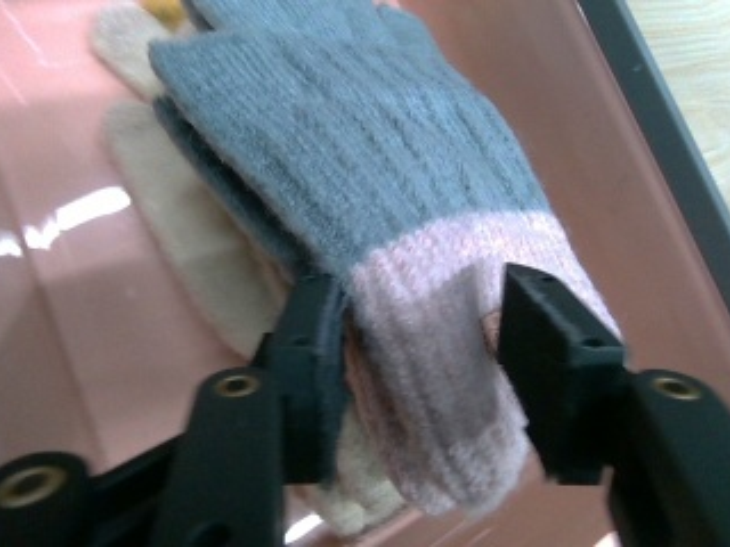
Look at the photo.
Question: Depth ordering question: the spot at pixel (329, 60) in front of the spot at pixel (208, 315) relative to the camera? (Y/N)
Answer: Y.

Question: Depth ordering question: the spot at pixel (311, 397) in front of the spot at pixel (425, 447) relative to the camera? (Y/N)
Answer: Y.

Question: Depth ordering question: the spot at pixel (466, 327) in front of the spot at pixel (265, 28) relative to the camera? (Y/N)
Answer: Y.

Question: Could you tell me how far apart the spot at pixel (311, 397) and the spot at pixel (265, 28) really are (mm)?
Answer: 104 mm.

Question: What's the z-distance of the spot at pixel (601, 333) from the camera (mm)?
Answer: 74 mm.

